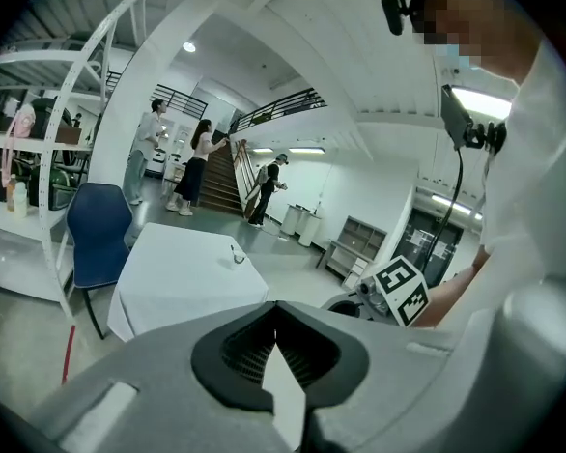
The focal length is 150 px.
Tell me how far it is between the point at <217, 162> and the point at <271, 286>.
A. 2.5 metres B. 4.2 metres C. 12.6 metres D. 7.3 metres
B. 4.2 metres

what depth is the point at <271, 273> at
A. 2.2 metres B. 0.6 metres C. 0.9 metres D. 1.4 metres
A. 2.2 metres

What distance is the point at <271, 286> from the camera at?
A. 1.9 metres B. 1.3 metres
A. 1.9 metres

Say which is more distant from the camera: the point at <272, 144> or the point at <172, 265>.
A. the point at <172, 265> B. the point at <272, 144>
B. the point at <272, 144>

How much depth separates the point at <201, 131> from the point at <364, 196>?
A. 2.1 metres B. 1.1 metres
B. 1.1 metres

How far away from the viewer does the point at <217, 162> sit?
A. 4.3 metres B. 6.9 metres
A. 4.3 metres

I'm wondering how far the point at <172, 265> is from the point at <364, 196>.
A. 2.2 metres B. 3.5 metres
B. 3.5 metres

